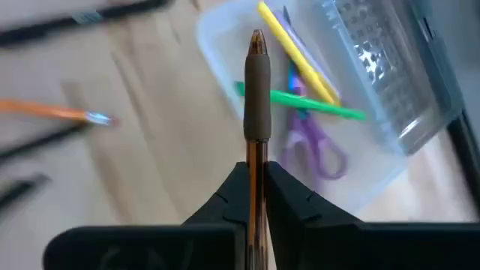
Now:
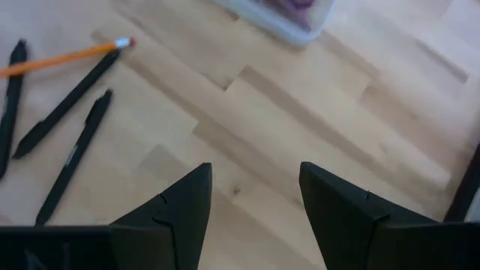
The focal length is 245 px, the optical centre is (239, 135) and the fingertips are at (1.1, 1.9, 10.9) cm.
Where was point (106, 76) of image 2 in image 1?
[46, 147]
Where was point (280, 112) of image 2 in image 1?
out of view
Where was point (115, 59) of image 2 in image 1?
[76, 131]
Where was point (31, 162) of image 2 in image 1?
out of view
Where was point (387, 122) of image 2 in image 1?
out of view
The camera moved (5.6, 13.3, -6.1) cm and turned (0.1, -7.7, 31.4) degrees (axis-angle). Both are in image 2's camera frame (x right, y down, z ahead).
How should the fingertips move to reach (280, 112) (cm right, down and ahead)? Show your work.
Match in image 1: out of view, so can't triangulate
Depth by eye: about 27.7 cm
Right of the camera = (x - centre x) * depth / focal length = (280 - 239) * 27.7 / 245 = 4.6 cm
Down from the camera = (y - centre y) * depth / focal length = (112 - 135) * 27.7 / 245 = -2.6 cm
From the fingertips = (right, down, depth) - fingertips = (4.6, -2.6, 27.7) - (1.1, 1.9, 10.9) = (3.5, -4.5, 16.8) cm
Between the fingers? no
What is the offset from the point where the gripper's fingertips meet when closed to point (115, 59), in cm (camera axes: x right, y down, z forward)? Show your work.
Match in image 1: (76, 131)
Lens distortion: small
With the camera's turn undone = (76, 131) rotated by (-0.1, 7.7, -31.4) degrees = (138, 203)
Shift in y = 203 - 59 = 144 px
Pixels from centre = 203 - 135 = 68 px
Depth = (focal length * move down - pixels from centre * move ahead) / shift = (245 * 13.3 - 68 * (-6.1)) / 144 = (3258.5 - (-414.8)) / 144 = 3673.3 / 144 = 25.5 cm
Right of the camera: about -13.0 cm
Down from the camera: about -8.0 cm
From the fingertips = (right, down, depth) - fingertips = (-13.0, -8.0, 25.5) - (1.1, 1.9, 10.9) = (-14.1, -9.9, 14.6) cm
Between the fingers? no
